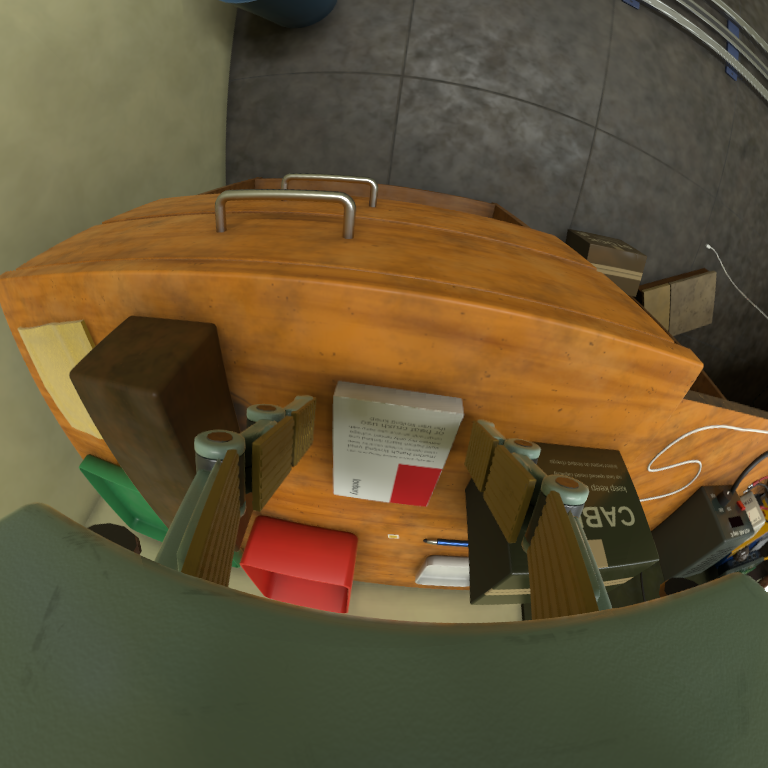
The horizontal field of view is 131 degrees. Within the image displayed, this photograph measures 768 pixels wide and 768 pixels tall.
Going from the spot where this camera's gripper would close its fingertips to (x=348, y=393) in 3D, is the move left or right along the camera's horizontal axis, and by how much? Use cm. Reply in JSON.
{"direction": "left", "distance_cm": 2.8}

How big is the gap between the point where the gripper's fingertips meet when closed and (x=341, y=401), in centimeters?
4.4

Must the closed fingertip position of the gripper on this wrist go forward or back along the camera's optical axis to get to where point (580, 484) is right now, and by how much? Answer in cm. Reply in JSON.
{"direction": "back", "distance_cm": 7.8}

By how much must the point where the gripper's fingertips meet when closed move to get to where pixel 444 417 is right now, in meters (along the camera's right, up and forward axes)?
(0.034, 0.013, 0.019)

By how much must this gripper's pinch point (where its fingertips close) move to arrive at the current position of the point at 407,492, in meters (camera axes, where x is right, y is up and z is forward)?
(0.015, -0.057, 0.079)

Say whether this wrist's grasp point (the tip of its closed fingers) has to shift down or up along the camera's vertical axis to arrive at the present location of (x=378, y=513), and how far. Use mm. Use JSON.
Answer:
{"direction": "down", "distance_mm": 101}

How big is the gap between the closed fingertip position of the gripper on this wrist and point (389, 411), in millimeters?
26

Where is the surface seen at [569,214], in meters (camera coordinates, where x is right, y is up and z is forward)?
(0.545, 0.498, 0.796)

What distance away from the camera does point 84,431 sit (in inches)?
12.34

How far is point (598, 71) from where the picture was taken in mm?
495

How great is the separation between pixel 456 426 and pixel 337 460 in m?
0.097

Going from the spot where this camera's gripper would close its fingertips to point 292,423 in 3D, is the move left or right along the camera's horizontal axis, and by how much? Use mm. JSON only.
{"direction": "left", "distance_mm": 51}

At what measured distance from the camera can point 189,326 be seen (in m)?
0.195

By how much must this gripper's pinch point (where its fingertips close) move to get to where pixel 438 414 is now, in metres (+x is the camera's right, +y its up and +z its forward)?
(0.030, 0.015, 0.018)

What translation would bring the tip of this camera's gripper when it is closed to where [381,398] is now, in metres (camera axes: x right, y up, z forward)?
(-0.007, 0.026, 0.019)

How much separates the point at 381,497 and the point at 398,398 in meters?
0.113

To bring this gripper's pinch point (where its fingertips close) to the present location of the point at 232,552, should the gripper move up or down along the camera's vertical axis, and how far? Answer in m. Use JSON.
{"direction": "down", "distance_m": 0.022}

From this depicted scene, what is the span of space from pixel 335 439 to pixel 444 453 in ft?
0.262

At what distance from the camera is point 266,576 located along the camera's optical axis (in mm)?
419

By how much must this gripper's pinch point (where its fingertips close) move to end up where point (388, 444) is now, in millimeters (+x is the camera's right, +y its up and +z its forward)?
(-2, -8, 40)
